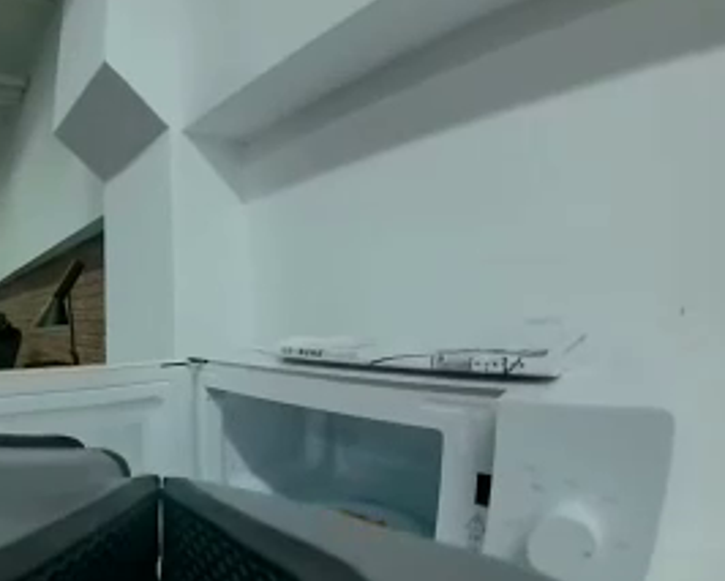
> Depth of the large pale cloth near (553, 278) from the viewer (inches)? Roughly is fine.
Can't see any large pale cloth.
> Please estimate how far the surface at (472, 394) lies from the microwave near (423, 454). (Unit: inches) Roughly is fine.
14 inches.
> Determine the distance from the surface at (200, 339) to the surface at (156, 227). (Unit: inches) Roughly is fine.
11 inches.
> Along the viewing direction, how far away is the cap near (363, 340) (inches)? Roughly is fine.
Not in view.
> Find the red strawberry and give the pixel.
Red strawberry not found.
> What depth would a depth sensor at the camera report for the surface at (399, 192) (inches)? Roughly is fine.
28 inches.
